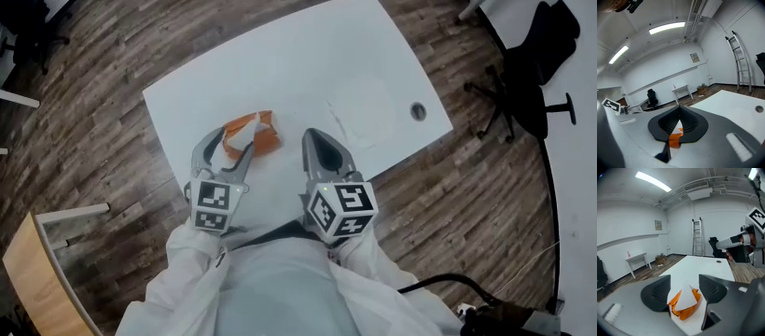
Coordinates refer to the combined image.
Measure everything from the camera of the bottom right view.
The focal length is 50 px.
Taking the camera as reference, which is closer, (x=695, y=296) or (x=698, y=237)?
(x=695, y=296)

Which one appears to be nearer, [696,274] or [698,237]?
[696,274]

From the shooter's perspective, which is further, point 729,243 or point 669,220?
point 669,220

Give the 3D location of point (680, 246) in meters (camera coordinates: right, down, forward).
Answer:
(-0.011, -0.273, 2.630)

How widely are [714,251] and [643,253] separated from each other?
2424 mm

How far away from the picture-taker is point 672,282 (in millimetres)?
320

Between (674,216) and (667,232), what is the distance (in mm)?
953

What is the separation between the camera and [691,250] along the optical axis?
2369mm

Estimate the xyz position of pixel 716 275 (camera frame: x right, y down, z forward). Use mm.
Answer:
(260, 178, 291)

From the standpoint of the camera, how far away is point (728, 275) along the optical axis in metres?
0.250

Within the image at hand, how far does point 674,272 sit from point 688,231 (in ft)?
6.954

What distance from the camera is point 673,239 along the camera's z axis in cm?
276.7

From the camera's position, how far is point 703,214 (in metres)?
1.620

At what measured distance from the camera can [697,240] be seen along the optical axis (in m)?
2.080

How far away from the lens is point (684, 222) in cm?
214.1

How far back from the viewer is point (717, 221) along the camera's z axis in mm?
1438

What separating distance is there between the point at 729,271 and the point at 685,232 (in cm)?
228.0
